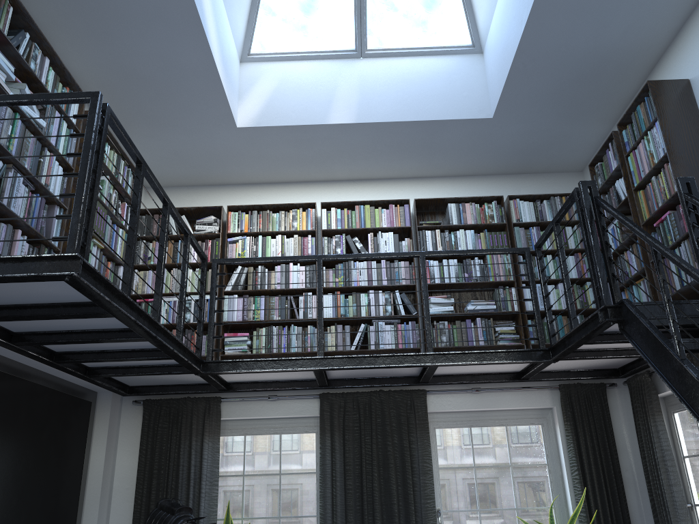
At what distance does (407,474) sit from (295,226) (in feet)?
7.90

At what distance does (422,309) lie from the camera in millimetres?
5474

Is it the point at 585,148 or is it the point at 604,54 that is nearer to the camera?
the point at 604,54

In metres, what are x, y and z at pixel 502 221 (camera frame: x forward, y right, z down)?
(5.72, 1.45, -0.15)

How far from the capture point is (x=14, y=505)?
3852 millimetres

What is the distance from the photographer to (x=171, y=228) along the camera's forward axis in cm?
575

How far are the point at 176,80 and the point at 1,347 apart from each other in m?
2.26

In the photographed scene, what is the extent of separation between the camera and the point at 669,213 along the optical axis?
4.08 m

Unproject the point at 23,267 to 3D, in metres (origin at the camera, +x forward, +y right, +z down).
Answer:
(2.52, -1.36, 0.13)

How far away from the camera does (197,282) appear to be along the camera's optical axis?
5.54 m

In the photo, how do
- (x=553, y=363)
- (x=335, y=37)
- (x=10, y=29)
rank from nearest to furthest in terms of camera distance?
(x=10, y=29) < (x=553, y=363) < (x=335, y=37)

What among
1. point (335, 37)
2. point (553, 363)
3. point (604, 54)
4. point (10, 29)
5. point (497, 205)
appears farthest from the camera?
point (497, 205)

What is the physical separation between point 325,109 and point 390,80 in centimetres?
66

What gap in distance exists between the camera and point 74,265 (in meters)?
2.52

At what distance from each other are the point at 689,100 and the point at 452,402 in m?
3.03

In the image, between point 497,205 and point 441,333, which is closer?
point 441,333

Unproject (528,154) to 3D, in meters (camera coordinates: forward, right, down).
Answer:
(5.85, 1.73, -0.81)

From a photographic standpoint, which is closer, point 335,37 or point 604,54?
point 604,54

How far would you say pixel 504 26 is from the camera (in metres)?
4.77

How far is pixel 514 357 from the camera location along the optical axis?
456cm

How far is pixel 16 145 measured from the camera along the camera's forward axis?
10.9 ft

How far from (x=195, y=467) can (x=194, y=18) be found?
354cm

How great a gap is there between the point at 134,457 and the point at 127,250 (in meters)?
2.79
